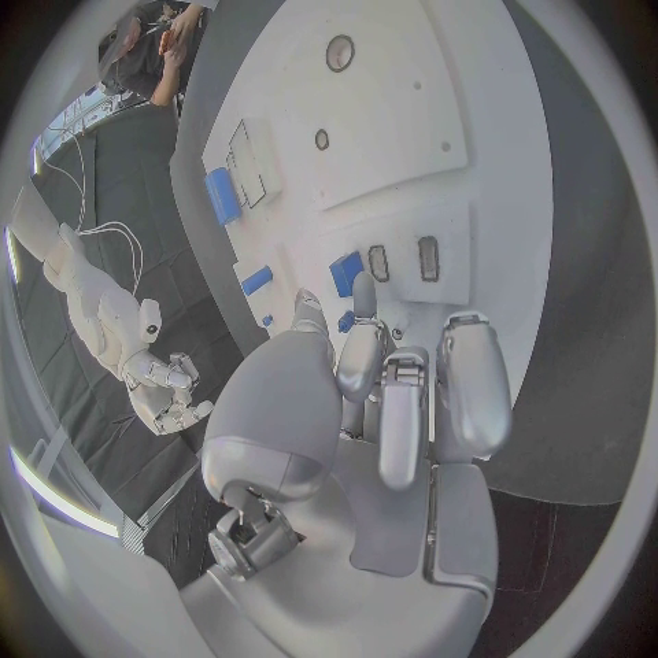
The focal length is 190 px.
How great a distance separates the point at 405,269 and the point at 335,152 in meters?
0.082

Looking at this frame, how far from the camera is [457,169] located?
0.233 feet

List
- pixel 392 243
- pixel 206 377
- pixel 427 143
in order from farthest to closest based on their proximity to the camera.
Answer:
1. pixel 206 377
2. pixel 392 243
3. pixel 427 143

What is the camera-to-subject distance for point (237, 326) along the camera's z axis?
0.519 m

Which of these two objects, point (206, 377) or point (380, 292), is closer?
point (380, 292)

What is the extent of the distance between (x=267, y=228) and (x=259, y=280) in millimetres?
51

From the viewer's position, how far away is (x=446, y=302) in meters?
0.110

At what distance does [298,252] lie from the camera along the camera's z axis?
19.0 centimetres

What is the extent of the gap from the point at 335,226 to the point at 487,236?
4.39 inches

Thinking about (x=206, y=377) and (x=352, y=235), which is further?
(x=206, y=377)

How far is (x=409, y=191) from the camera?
9.8cm

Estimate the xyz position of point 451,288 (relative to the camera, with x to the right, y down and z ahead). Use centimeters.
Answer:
(7.6, -2.2, 10.3)

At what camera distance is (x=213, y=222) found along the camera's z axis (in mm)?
312

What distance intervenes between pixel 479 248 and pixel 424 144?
57 mm

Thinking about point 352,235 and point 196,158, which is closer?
point 352,235

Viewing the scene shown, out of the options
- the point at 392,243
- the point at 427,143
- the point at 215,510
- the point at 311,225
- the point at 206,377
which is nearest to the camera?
the point at 427,143

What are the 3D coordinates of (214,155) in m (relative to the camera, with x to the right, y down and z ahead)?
(-0.178, -0.212, 0.200)

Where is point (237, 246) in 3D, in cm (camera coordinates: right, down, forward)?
(-15.6, -11.2, 27.1)

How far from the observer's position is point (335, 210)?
0.137 metres

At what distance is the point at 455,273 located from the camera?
0.319ft

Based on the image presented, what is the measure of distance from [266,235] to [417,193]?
178 millimetres

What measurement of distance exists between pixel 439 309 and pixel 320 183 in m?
0.118

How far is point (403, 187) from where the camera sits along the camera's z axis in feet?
0.324
